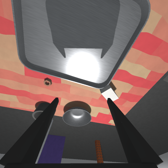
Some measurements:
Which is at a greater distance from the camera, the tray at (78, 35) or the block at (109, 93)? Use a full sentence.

When the tray at (78, 35) and the block at (109, 93) are compared by camera distance, the farther is the block.

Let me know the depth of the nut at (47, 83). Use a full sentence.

The depth of the nut at (47, 83) is 288 mm.

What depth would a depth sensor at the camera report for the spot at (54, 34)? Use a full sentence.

The spot at (54, 34) sits 205 mm from the camera.

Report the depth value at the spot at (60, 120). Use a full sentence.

The camera is separated from the spot at (60, 120) by 1720 mm.

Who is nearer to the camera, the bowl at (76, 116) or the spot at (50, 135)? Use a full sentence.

Of the bowl at (76, 116) and the spot at (50, 135), the camera is closer to the bowl at (76, 116).

